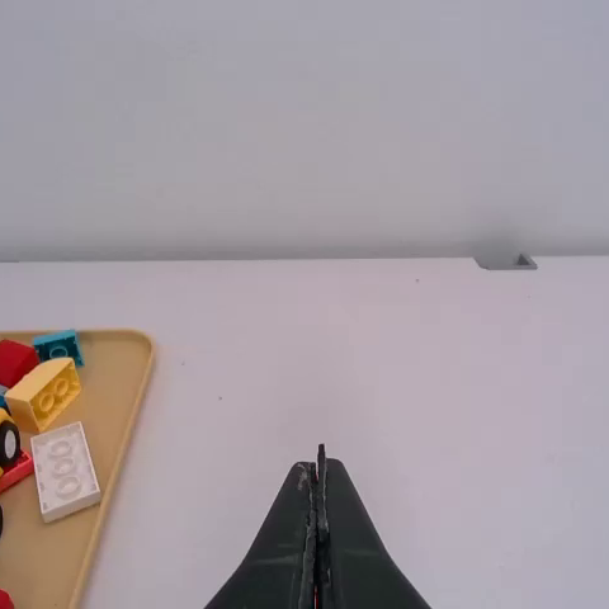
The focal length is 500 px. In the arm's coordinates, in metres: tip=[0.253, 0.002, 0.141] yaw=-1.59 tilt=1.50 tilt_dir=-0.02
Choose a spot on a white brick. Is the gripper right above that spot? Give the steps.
White brick: at (65, 471)
Where the gripper would land: below the picture
Error right in the picture ≈ -0.151 m
Error up in the picture ≈ 0.147 m
Picture right, in the arm's axes = (cos(yaw), sin(yaw)) = (cos(-1.59), sin(-1.59)) = (-0.019, -1.000)
Picture up, in the arm's axes = (-sin(yaw), cos(yaw)) = (1.000, -0.019)
Move = error right × picture right + error up × picture up = -0.151 × (-0.019, -1.000) + 0.147 × (1.000, -0.019) = (0.150, 0.148) m
Goal = tip + move = (0.253, 0.002) + (0.150, 0.148) = (0.403, 0.150) m
Length of the move = √(0.150² + 0.148²) = 0.211 m
Lined up (within 0.02 m)? 0.211 ≥ 0.02, so no
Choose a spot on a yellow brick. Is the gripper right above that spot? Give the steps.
Yellow brick: at (46, 395)
Where the gripper would land: below the picture
Error right in the picture ≈ -0.183 m
Error up in the picture ≈ 0.201 m
Picture right, in the arm's axes = (cos(yaw), sin(yaw)) = (cos(-1.59), sin(-1.59)) = (-0.019, -1.000)
Picture up, in the arm's axes = (-sin(yaw), cos(yaw)) = (1.000, -0.019)
Move = error right × picture right + error up × picture up = -0.183 × (-0.019, -1.000) + 0.201 × (1.000, -0.019) = (0.204, 0.179) m
Goal = tip + move = (0.253, 0.002) + (0.204, 0.179) = (0.457, 0.181) m
Length of the move = √(0.204² + 0.179²) = 0.271 m
Lined up (within 0.02 m)? 0.271 ≥ 0.02, so no
